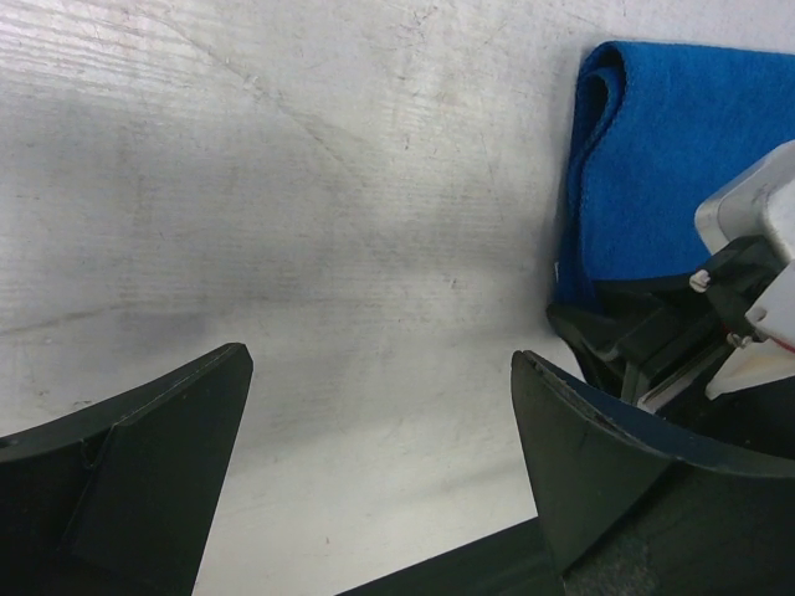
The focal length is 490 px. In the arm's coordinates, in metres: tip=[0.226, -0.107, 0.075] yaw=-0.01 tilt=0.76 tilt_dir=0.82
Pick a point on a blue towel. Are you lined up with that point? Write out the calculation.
Blue towel: at (672, 118)
Spot straight below the gripper: (300, 300)
Error right in the picture ≈ 0.220 m
Error up in the picture ≈ 0.071 m
Picture right, in the arm's axes = (cos(yaw), sin(yaw)) = (cos(-0.01), sin(-0.01)) = (1.000, -0.010)
Picture up, in the arm's axes = (-sin(yaw), cos(yaw)) = (0.010, 1.000)
Move = error right · picture right + error up · picture up = 0.220 · (1.000, -0.010) + 0.071 · (0.010, 1.000) = (0.221, 0.069) m
Target = tip + move = (0.226, -0.107) + (0.221, 0.069) = (0.447, -0.038) m
Distance to move = √(0.221² + 0.069²) = 0.232 m
Lined up (within 0.02 m)? 0.232 ≥ 0.02, so no
